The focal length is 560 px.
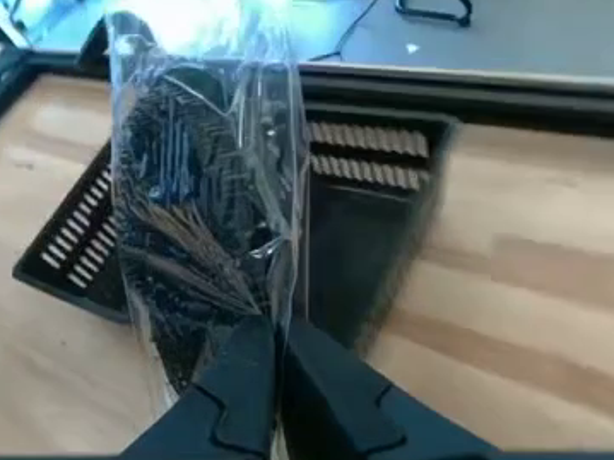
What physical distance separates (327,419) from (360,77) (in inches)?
13.13

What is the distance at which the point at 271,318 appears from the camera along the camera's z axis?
4.29 inches

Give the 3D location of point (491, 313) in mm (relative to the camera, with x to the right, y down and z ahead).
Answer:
(84, 39, 269)

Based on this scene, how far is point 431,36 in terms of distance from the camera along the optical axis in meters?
1.729

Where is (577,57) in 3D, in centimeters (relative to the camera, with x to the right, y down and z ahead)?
(66.6, -43.2, 149.7)

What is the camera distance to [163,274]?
0.118 meters

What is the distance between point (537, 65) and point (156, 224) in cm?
159.2

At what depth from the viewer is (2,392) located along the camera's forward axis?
1.091 ft

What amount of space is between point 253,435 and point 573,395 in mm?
214

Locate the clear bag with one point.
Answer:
[243, 301]

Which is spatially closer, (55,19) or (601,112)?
(601,112)

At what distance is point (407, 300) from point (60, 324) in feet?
0.741

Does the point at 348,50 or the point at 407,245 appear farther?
the point at 348,50

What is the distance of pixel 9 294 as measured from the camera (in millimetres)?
387

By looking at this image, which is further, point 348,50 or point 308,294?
point 348,50

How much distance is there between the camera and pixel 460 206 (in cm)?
31.0

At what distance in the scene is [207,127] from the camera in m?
0.116

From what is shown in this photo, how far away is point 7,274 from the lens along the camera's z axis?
1.316 ft
